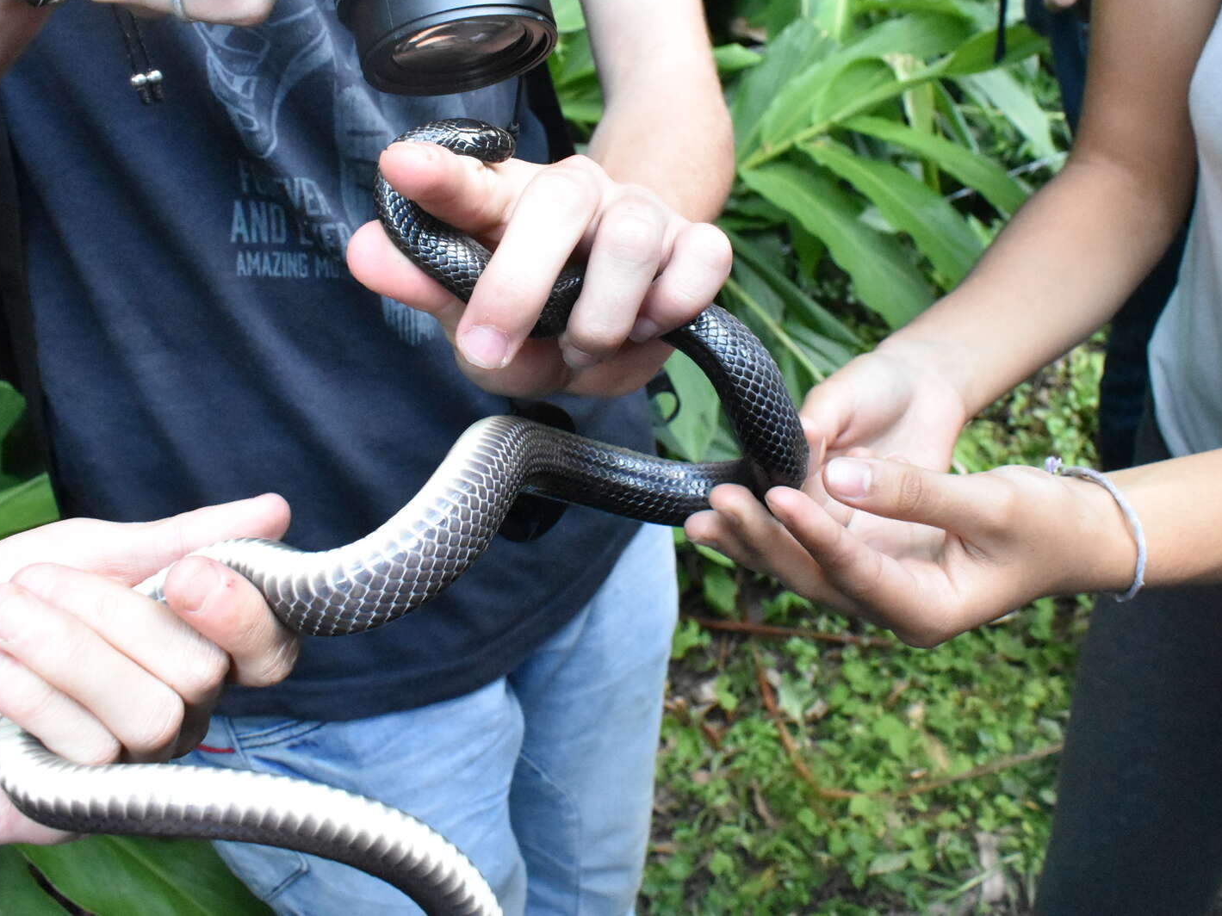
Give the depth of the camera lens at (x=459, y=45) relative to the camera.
46.2cm
